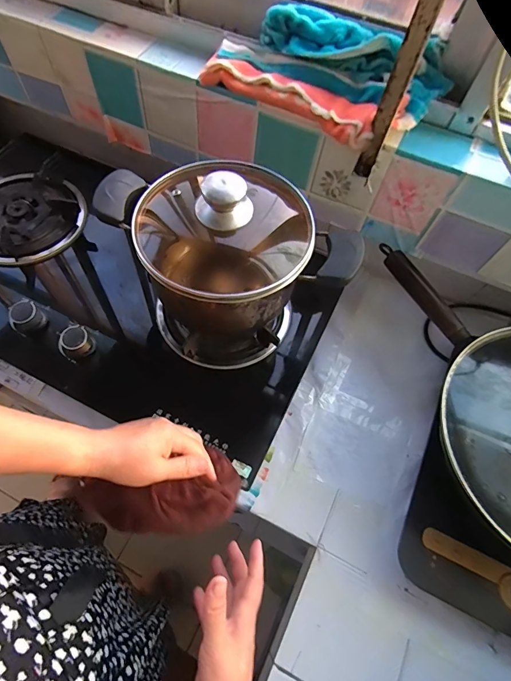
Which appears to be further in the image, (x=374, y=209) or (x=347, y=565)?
(x=374, y=209)

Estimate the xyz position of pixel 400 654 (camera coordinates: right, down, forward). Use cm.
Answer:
(19.0, 41.6, 48.5)

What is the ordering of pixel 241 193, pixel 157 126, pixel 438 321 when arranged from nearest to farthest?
pixel 241 193, pixel 438 321, pixel 157 126

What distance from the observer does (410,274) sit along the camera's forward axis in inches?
23.10

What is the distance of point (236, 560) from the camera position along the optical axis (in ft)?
1.35

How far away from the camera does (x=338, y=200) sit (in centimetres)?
60.3

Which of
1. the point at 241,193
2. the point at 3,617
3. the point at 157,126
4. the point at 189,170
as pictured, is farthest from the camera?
the point at 157,126

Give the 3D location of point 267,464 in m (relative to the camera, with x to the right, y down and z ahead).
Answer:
(0.018, 0.194, 0.577)

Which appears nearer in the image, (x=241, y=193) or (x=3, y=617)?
(x=3, y=617)

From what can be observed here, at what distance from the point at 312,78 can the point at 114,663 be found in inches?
29.02

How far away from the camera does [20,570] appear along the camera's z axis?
1.155 ft

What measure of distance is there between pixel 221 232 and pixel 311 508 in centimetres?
41.4

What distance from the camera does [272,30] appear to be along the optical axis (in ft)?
1.68

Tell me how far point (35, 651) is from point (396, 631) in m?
0.47

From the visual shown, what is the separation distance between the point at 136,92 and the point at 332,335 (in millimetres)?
504

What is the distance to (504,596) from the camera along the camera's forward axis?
48.3 cm

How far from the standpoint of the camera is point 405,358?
694 mm

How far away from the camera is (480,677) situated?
0.47 meters

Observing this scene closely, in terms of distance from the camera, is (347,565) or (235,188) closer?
(235,188)

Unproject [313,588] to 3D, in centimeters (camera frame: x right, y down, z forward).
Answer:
(8.0, 34.5, 50.8)

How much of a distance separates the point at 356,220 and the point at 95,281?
38.92 inches

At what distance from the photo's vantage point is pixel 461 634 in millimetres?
497

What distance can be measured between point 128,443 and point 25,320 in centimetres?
29.8
